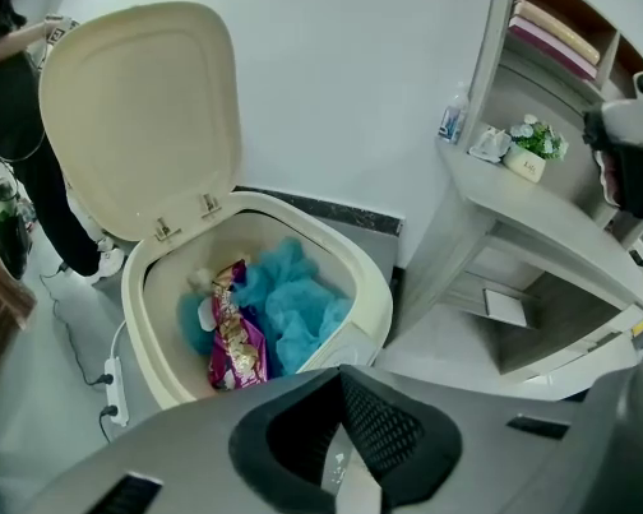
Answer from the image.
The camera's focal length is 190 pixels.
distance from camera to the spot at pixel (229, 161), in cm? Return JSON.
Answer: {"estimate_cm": 23.2}
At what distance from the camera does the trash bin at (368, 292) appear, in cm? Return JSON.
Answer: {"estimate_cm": 15.2}
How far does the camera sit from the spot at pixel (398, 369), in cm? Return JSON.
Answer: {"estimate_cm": 72.3}
